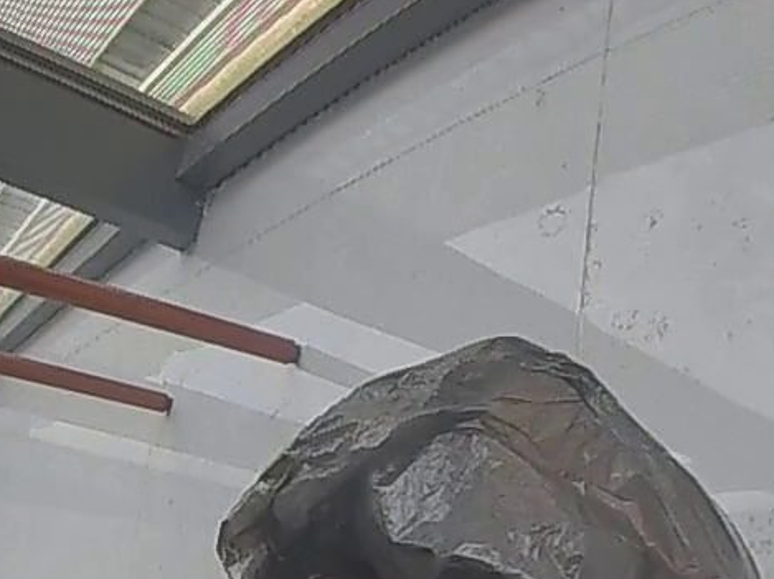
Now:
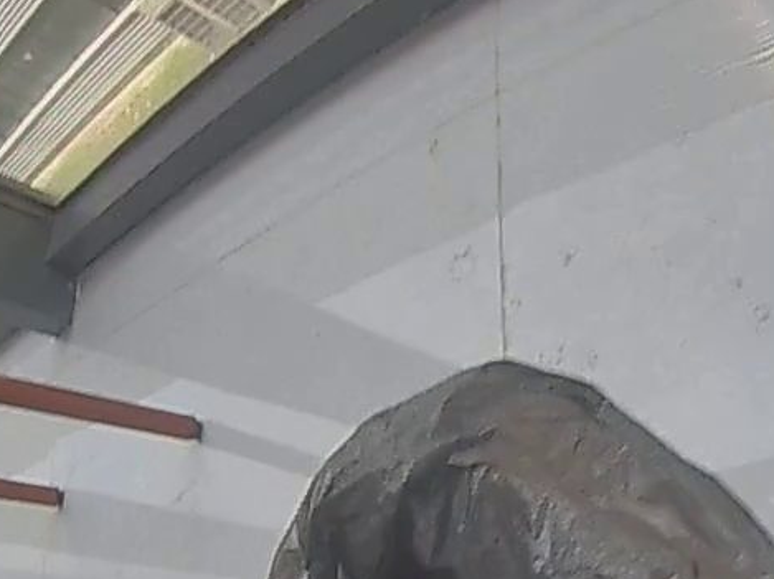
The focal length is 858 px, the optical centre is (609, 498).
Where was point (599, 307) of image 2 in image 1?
[679, 276]
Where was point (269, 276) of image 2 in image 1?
[380, 210]
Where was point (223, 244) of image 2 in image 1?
[342, 175]
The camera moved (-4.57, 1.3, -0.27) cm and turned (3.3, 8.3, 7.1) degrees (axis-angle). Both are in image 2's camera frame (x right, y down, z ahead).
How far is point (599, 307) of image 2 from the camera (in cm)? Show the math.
Match in image 1: (679, 276)
Lens distortion: small
With the camera's turn undone = (679, 276) rotated by (-3.3, -8.3, -7.1) degrees = (530, 329)
Parallax in x = 530 - 599 = -69 px
Pixels from centre = 530 - 609 = -79 px
Depth = (focal length · move right - pixels from centre · move ahead) / parallax = (858 · (-4.57) - (-79) · (-0.27)) / (-69) = (-3921.06 - 21.33) / (-69) = -3942.39 / (-69) = 57.1 cm
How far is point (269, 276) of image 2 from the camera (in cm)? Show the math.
Match in image 1: (380, 210)
Lens distortion: too large to triangulate
Depth by eye ≈ 79.8 cm
